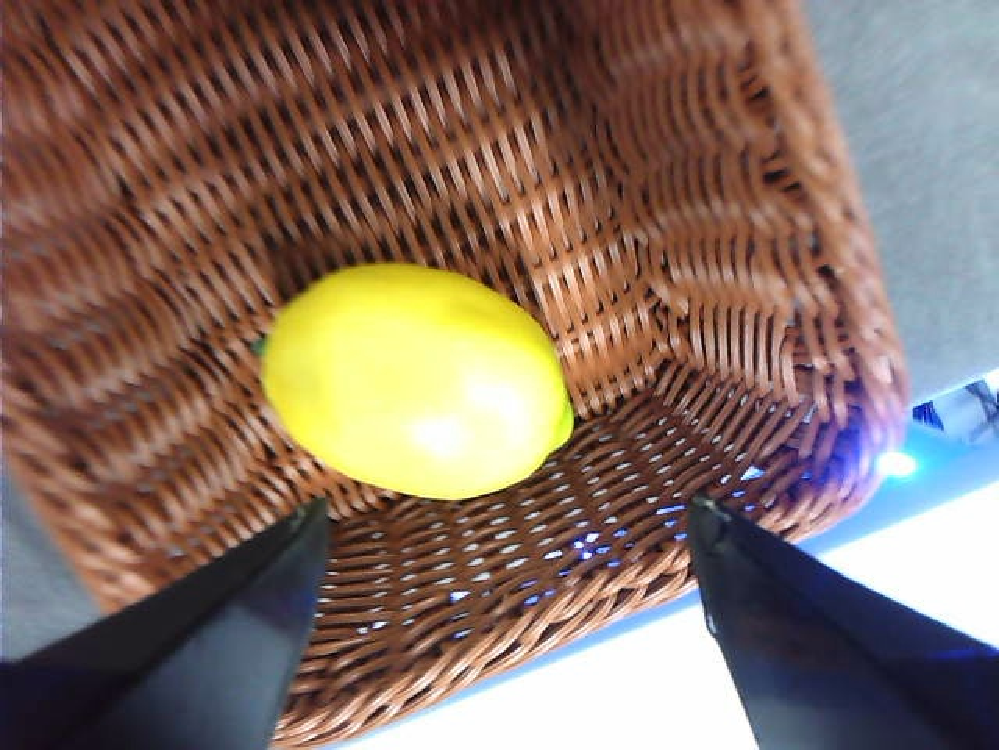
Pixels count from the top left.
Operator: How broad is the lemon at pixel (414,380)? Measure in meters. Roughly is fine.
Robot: 0.06m.
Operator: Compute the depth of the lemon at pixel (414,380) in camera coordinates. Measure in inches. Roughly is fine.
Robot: 7in.
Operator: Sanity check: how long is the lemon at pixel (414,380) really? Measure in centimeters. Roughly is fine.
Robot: 8cm.
